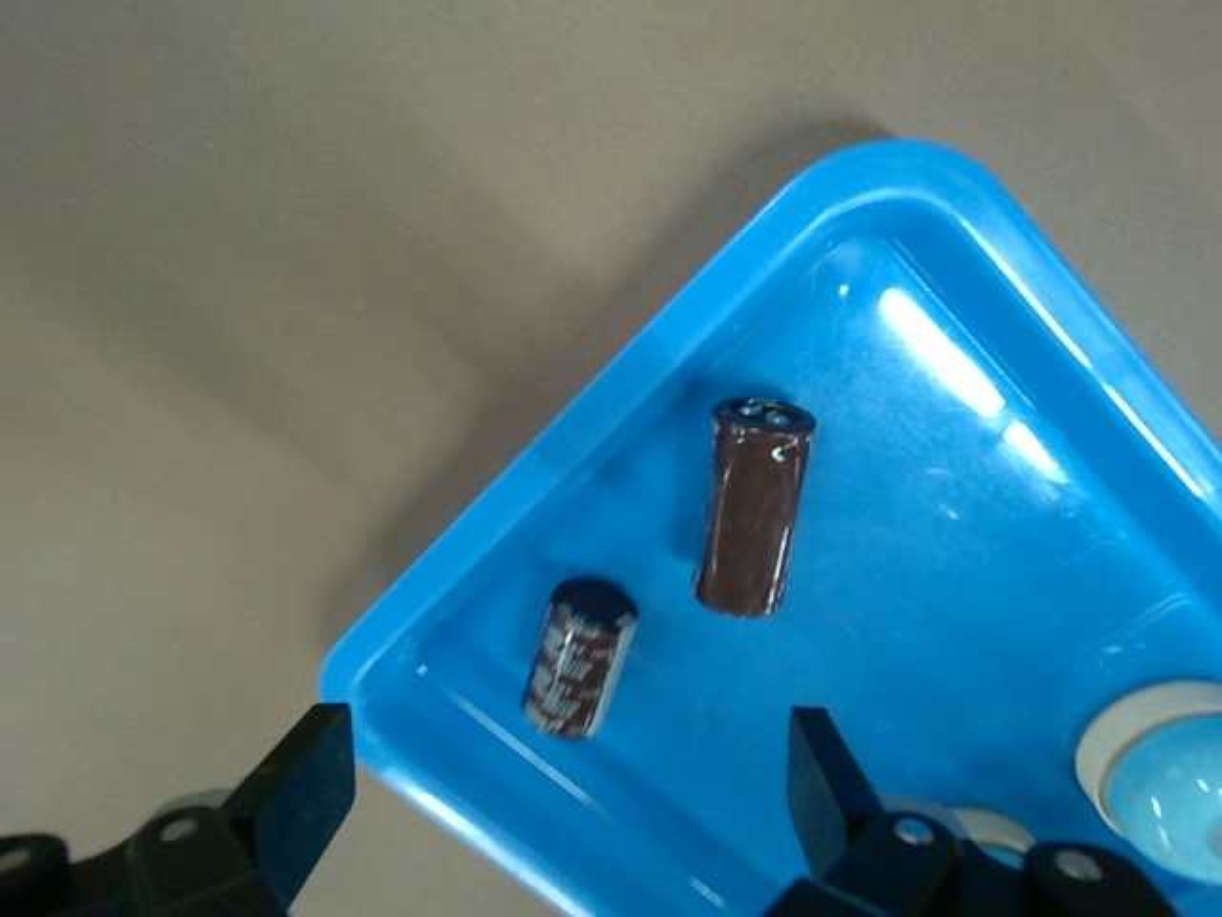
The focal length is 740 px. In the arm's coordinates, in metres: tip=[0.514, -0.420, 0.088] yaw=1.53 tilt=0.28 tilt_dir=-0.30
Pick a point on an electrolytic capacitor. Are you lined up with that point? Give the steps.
Electrolytic capacitor: pixel (592, 616)
Spot straight below the gripper: (605, 555)
Error right in the image ≈ -0.003 m
Error up in the image ≈ -0.010 m
Image right, in the arm's axes = (cos(yaw), sin(yaw)) = (cos(1.53), sin(1.53)) = (0.041, 0.999)
Image up, in the arm's axes = (-sin(yaw), cos(yaw)) = (-0.999, 0.041)
Move = error right × image right + error up × image up = -0.003 × (0.041, 0.999) + (-0.010) × (-0.999, 0.041) = (0.010, -0.003) m
Target = tip + move = (0.514, -0.420) + (0.010, -0.003) = (0.524, -0.423) m
Length of the move = √(0.010² + (-0.003)²) = 0.010 m
Lined up (within 0.02 m)? 0.010 < 0.02, so yes
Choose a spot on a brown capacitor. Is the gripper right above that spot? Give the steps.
Brown capacitor: pixel (760, 434)
Spot straight below the gripper: (605, 555)
Error right in the image ≈ 0.046 m
Error up in the image ≈ 0.053 m
Image right, in the arm's axes = (cos(yaw), sin(yaw)) = (cos(1.53), sin(1.53)) = (0.041, 0.999)
Image up, in the arm's axes = (-sin(yaw), cos(yaw)) = (-0.999, 0.041)
Move = error right × image right + error up × image up = 0.046 × (0.041, 0.999) + 0.053 × (-0.999, 0.041) = (-0.051, 0.048) m
Target = tip + move = (0.514, -0.420) + (-0.051, 0.048) = (0.463, -0.372) m
Length of the move = √((-0.051)² + 0.048²) = 0.070 m
Lined up (within 0.02 m)? 0.070 ≥ 0.02, so no
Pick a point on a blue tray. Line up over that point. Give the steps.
Blue tray: pixel (1007, 545)
Spot straight below the gripper: (605, 555)
Error right in the image ≈ 0.131 m
Error up in the image ≈ 0.005 m
Image right, in the arm's axes = (cos(yaw), sin(yaw)) = (cos(1.53), sin(1.53)) = (0.041, 0.999)
Image up, in the arm's axes = (-sin(yaw), cos(yaw)) = (-0.999, 0.041)
Move = error right × image right + error up × image up = 0.131 × (0.041, 0.999) + 0.005 × (-0.999, 0.041) = (0.000, 0.131) m
Target = tip + move = (0.514, -0.420) + (0.000, 0.131) = (0.514, -0.289) m
Length of the move = √(0.000² + 0.131²) = 0.131 m
Already lined up (within 0.02 m)? 0.131 ≥ 0.02, so no
